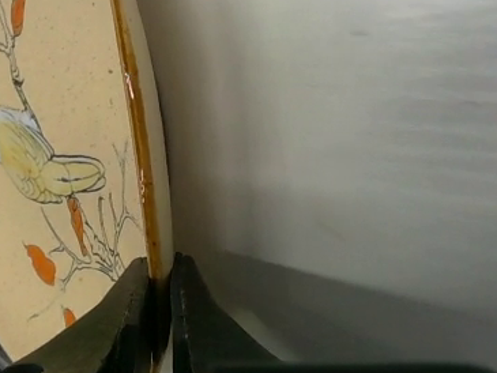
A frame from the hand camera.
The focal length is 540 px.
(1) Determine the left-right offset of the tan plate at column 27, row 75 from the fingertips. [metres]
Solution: I need to move sideways to line up with the tan plate at column 27, row 75, and the move is 0.050m to the left.
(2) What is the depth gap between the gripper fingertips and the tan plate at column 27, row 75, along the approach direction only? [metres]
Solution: Only counting the approach direction, the tan plate at column 27, row 75 is forward of the fingertip plane by 0.077m.
